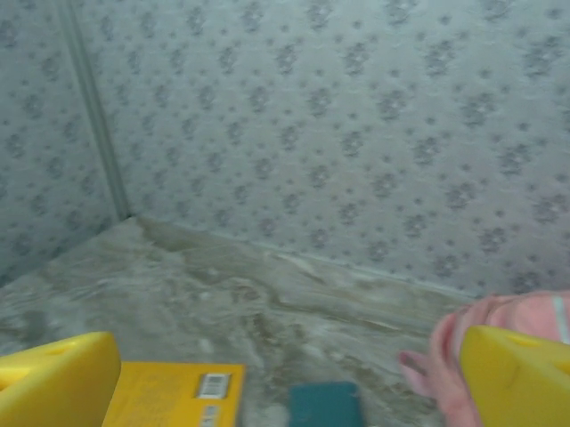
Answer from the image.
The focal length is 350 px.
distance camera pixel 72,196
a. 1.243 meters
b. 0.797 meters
b
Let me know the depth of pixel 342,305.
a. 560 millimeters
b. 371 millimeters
a
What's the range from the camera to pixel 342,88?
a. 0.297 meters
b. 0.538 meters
b
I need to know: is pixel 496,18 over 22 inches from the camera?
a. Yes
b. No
b
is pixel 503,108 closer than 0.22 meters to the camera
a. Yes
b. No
b
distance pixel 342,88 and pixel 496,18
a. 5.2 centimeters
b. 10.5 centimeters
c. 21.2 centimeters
c
